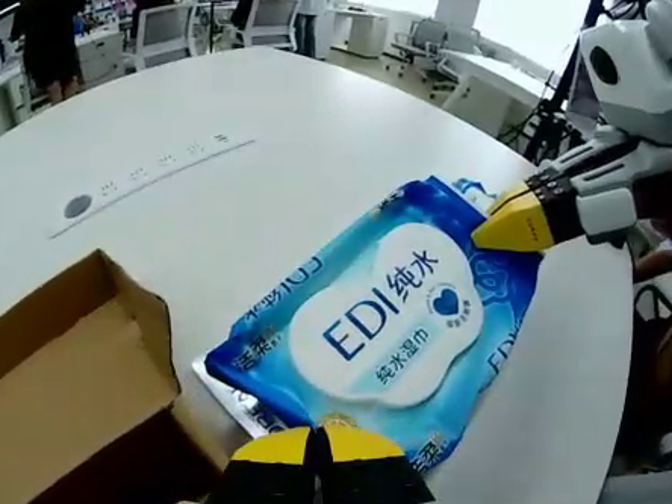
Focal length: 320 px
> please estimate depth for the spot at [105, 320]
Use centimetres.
Depth: 17.9 centimetres.
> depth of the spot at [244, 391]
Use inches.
Around 4.8 inches.
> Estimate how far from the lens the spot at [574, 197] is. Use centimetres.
About 12.5 centimetres from the camera.
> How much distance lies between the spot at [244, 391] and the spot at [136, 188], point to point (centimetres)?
The distance is about 30.5 centimetres.
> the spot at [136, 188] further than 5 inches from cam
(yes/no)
yes
